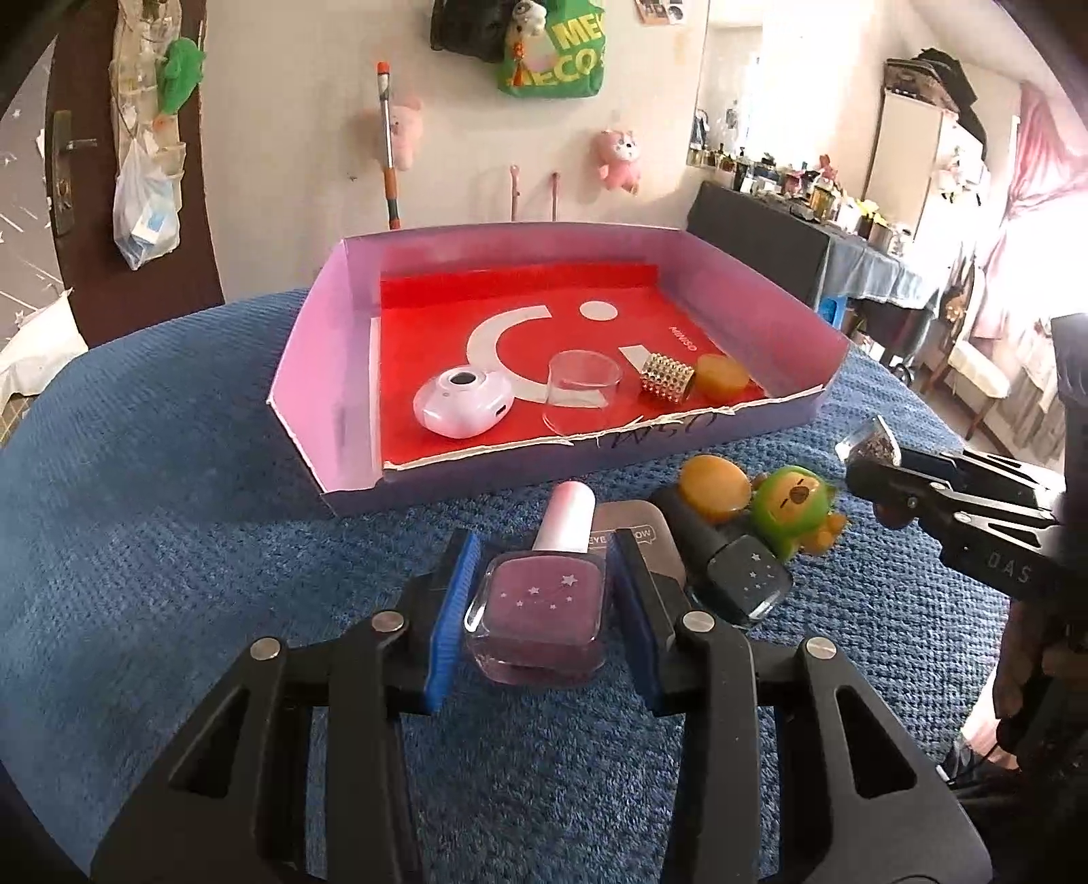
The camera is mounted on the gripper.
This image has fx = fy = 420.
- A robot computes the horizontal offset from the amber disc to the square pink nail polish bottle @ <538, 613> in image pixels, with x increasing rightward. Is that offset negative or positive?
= negative
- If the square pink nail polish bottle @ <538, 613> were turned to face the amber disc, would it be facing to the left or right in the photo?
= right
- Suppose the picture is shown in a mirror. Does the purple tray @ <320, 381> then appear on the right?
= yes
